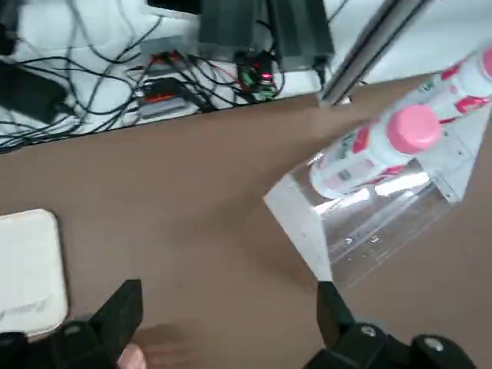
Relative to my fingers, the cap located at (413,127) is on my right.
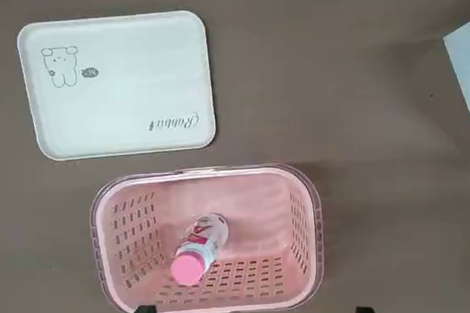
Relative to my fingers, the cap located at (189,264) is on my left.
